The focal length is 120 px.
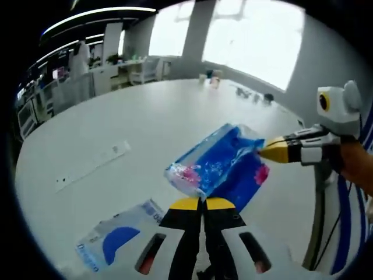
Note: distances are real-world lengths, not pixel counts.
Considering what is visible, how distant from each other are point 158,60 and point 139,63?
1.563 ft

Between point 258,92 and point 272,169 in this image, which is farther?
point 258,92

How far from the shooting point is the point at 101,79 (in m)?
1.728

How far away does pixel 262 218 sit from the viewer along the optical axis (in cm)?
22.4

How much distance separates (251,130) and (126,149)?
1.029ft

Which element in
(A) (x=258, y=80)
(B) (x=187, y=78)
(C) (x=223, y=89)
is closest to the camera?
(C) (x=223, y=89)

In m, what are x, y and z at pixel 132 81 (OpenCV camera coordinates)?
(-1.355, -1.279, 2.038)

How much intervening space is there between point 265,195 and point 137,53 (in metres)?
5.285

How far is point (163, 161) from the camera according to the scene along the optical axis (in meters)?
0.307

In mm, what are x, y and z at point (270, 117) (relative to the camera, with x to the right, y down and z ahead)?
(497, -181, 734)

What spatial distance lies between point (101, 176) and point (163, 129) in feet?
0.811

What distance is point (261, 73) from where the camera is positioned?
1.592 m

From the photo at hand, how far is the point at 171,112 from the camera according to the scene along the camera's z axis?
0.507 m

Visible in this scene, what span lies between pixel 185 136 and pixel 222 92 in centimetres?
68.0

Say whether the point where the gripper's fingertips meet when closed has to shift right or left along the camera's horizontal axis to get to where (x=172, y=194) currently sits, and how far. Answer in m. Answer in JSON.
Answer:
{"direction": "left", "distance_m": 0.053}

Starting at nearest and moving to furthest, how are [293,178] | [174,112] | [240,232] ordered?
1. [240,232]
2. [293,178]
3. [174,112]

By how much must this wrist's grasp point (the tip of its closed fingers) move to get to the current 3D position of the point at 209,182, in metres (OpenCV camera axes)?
(0.015, -0.008, 0.006)

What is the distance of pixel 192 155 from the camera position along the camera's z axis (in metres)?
0.161

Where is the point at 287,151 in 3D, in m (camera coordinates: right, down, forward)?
(0.118, 0.011, 0.134)

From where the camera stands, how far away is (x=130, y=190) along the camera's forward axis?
226 mm

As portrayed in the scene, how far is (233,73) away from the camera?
190.5 centimetres

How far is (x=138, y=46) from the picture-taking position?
10.379ft

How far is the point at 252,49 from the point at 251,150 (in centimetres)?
221.6

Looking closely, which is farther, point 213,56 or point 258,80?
point 213,56

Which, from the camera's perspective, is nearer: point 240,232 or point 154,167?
point 240,232

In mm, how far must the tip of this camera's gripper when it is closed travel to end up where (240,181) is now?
59

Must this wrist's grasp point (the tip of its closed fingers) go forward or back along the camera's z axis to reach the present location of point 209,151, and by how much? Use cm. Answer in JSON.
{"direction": "forward", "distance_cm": 4.1}
